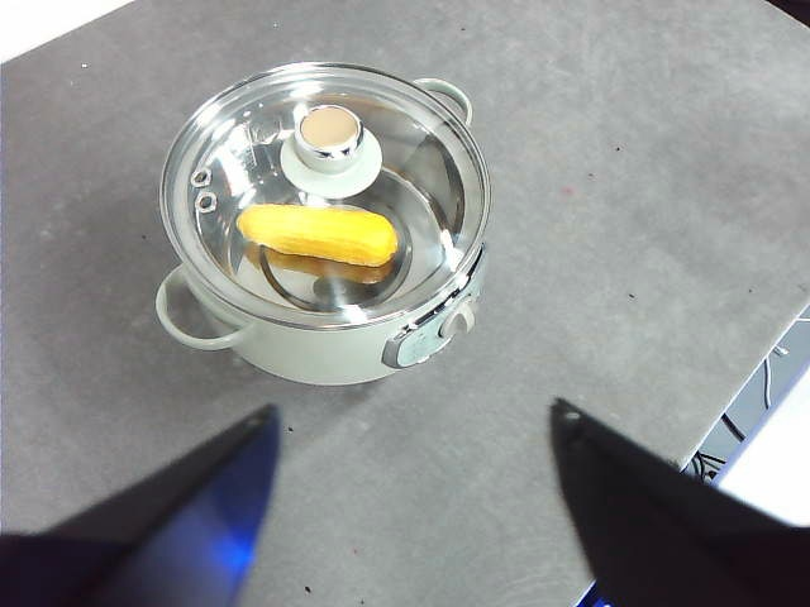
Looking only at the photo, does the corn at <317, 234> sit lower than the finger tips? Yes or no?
no
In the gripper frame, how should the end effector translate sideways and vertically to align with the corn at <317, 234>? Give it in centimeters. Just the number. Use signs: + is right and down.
[-7.6, 3.4]
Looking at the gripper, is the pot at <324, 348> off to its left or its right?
left
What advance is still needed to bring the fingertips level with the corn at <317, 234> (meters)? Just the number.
0.326
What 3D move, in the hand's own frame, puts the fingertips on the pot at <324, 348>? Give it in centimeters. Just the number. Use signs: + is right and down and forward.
[-6.3, 9.7, 24.9]
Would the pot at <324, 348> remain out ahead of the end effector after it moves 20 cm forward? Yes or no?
yes
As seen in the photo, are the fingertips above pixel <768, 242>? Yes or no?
no
